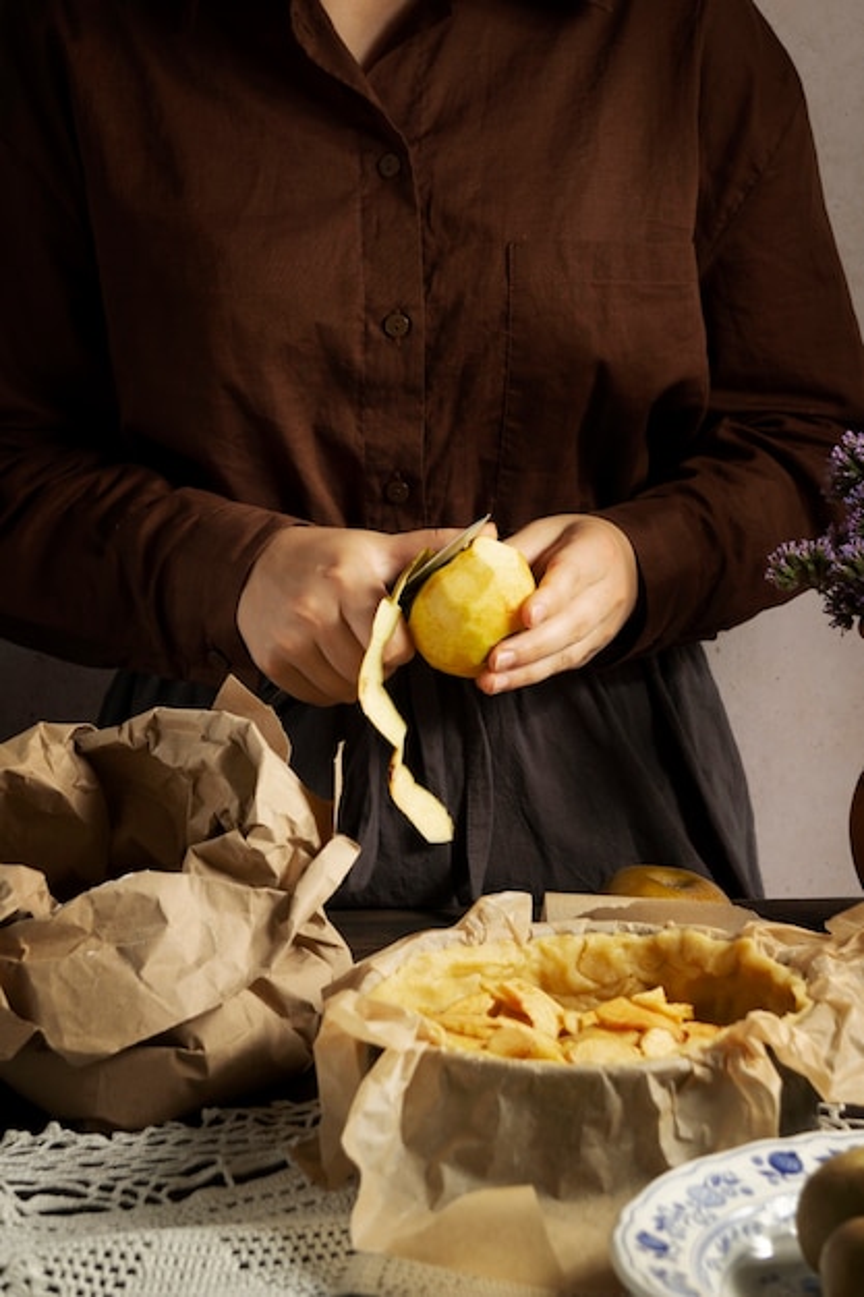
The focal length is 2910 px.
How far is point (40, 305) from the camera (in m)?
1.590
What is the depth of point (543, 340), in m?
1.530
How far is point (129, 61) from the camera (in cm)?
155.2
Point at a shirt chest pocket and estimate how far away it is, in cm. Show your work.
Position in the image: (595, 367)
Endpoints: (548, 510), (637, 243)
Span in pixels = √((637 - 548)² + (510 - 243)²) = 281 px
Physical span ≈ 15.0 cm
Distance from the camera = focal length × physical span / span in pixels = 2910 × 15.0 / 281 = 155.3 cm
